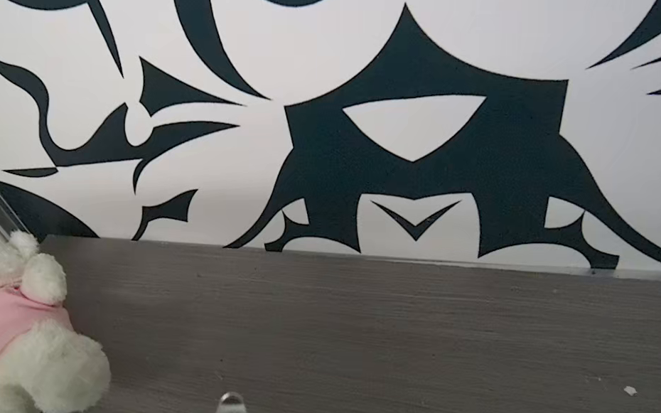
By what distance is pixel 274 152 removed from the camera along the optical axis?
1.602 feet

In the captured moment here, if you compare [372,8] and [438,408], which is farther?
[438,408]

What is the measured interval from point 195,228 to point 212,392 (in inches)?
7.86

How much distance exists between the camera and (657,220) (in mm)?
457

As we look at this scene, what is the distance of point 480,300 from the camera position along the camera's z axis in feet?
1.619

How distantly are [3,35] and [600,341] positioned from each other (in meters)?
0.622

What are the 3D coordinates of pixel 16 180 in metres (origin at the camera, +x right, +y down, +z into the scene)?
(-0.431, -0.033, 0.595)

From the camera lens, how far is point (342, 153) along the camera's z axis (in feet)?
1.553

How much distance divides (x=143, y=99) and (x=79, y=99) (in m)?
0.081

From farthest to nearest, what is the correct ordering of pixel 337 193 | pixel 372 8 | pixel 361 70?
pixel 337 193
pixel 361 70
pixel 372 8

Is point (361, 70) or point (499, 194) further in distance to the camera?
point (499, 194)

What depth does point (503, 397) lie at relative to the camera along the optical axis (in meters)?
0.420

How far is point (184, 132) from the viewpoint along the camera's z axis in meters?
0.493

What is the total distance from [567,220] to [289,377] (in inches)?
11.42

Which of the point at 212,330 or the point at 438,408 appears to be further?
the point at 212,330

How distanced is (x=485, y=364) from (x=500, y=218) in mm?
129

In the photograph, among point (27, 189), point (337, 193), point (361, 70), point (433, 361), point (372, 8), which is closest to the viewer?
point (372, 8)

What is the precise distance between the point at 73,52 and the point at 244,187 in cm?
21.6

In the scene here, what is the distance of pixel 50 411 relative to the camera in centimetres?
37.0

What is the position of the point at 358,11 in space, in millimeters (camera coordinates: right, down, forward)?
(17, -139, 386)

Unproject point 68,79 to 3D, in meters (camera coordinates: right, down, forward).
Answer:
(-0.277, -0.125, 0.472)

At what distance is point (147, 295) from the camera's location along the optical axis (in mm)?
583

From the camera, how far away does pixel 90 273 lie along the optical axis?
624mm
